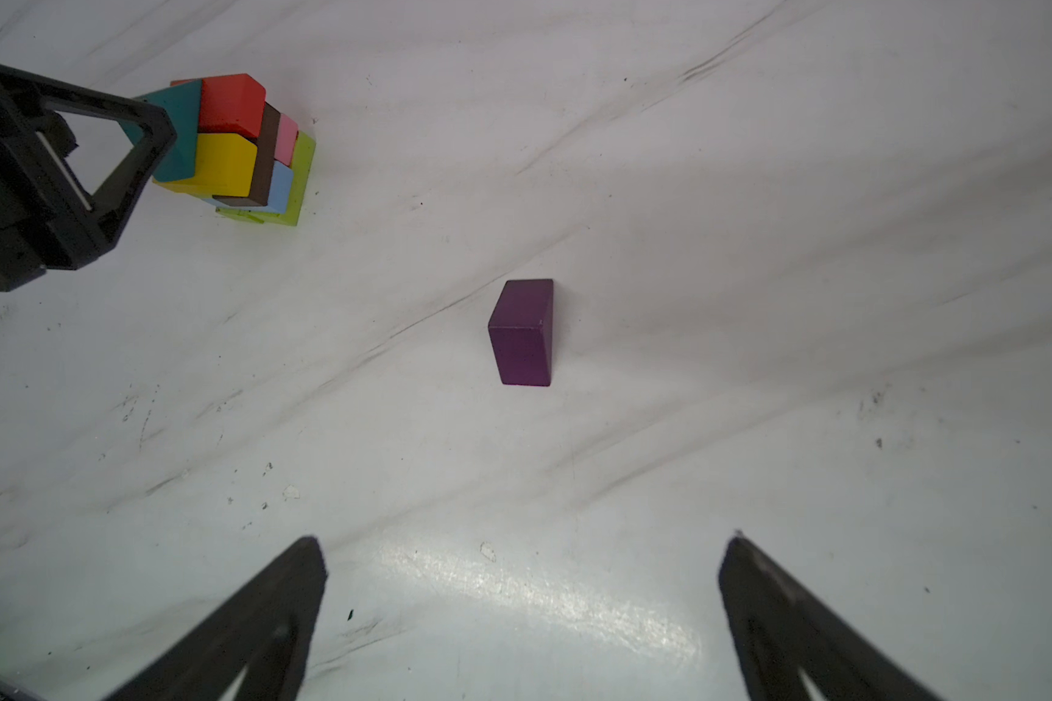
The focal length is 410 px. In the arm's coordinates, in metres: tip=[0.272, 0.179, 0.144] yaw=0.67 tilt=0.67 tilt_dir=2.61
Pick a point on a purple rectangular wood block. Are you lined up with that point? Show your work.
Purple rectangular wood block: at (523, 332)
Going straight down, the gripper lands at: (583, 463)
Error right in the picture: about -0.025 m
Error up in the picture: about 0.065 m
Picture right, in the arm's axes = (cos(yaw), sin(yaw)) = (cos(0.67), sin(0.67)) = (0.784, 0.621)
Picture up, in the arm's axes = (-sin(yaw), cos(yaw)) = (-0.621, 0.784)
Move = error right * picture right + error up * picture up = -0.025 * (0.784, 0.621) + 0.065 * (-0.621, 0.784) = (-0.060, 0.035) m
New position = tip + move = (0.272, 0.179) + (-0.060, 0.035) = (0.212, 0.214) m
Distance to move = sqrt((-0.060)^2 + 0.035^2) = 0.069 m
Lined up (within 0.02 m)? 0.069 >= 0.02, so no
